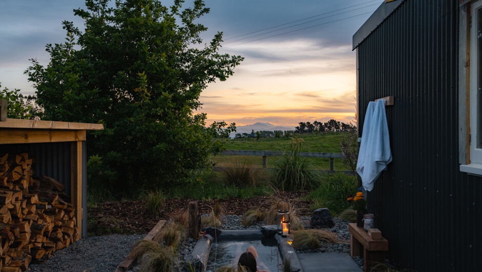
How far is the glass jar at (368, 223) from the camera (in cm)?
396.5
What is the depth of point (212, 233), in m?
5.176
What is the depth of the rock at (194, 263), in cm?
385.9
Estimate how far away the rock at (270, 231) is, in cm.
520.3
